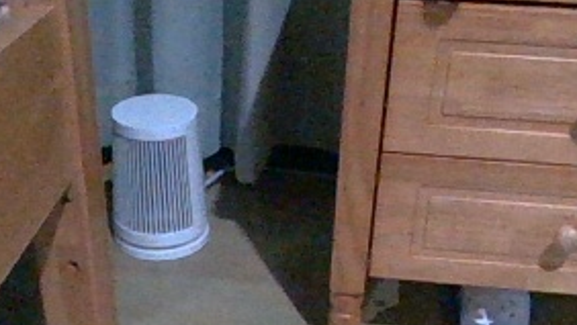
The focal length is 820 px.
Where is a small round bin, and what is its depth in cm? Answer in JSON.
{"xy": [160, 217], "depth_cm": 103.7}
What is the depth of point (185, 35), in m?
1.092
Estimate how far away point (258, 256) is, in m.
1.119
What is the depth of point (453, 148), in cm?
78.1
